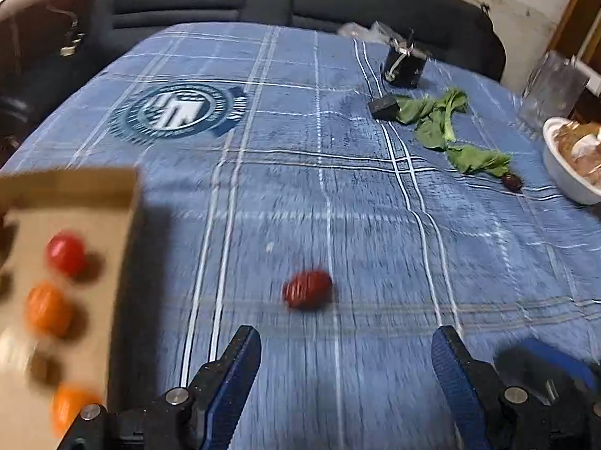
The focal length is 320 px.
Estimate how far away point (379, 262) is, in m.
0.224
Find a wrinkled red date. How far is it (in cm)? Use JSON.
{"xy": [308, 289], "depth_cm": 18.2}
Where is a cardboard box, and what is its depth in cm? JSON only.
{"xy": [127, 229], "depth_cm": 15.0}
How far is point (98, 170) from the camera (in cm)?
16.6
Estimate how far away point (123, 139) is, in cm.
23.9
